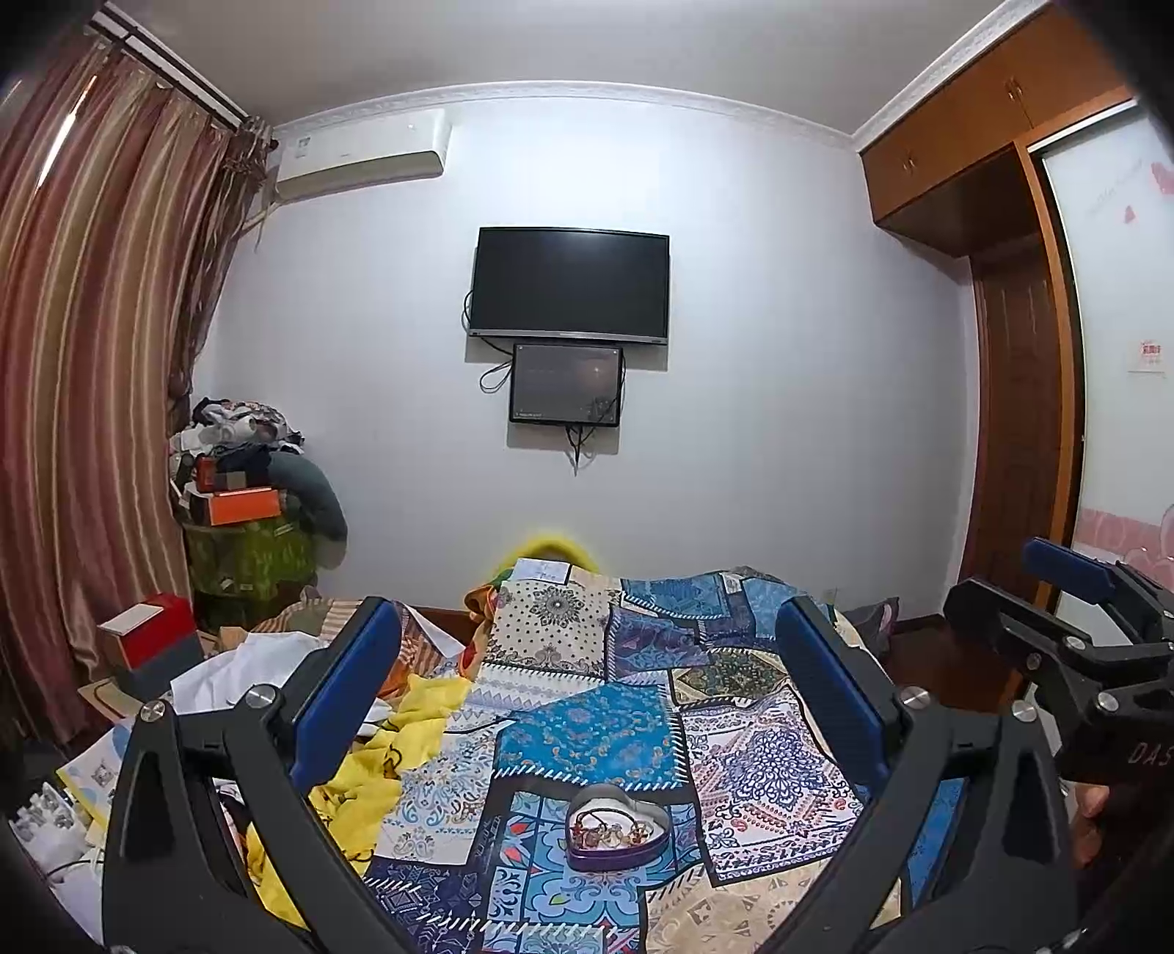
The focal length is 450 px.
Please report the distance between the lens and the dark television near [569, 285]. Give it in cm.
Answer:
156 cm.
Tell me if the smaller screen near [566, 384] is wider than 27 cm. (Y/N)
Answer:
Y.
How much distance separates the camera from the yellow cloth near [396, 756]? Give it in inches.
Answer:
19 in.
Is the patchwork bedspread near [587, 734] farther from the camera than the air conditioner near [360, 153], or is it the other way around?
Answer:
The air conditioner.
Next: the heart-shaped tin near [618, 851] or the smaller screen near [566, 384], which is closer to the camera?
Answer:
The heart-shaped tin.
